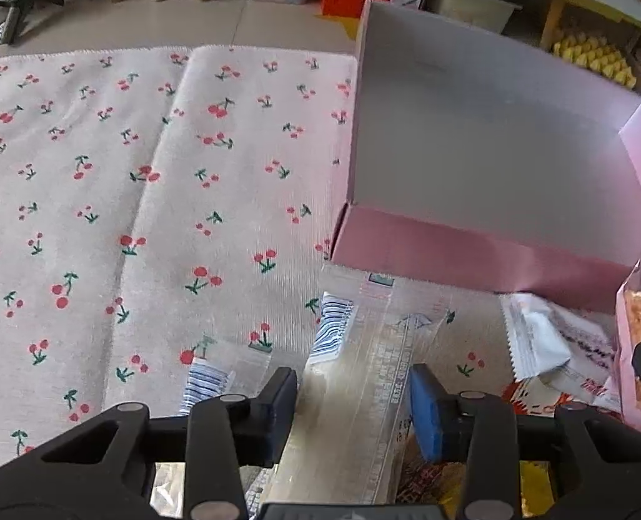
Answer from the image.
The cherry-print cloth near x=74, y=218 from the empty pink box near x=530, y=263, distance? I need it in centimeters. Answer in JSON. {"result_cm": 24.7}
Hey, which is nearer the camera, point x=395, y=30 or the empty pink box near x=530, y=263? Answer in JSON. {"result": "empty pink box near x=530, y=263"}
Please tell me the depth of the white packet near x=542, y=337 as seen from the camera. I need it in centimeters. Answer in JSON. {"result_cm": 22.2}
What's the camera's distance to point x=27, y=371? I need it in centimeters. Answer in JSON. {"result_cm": 18.5}
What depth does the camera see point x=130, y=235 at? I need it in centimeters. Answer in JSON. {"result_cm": 23.1}
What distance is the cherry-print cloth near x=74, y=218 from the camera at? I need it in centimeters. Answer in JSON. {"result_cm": 23.1}
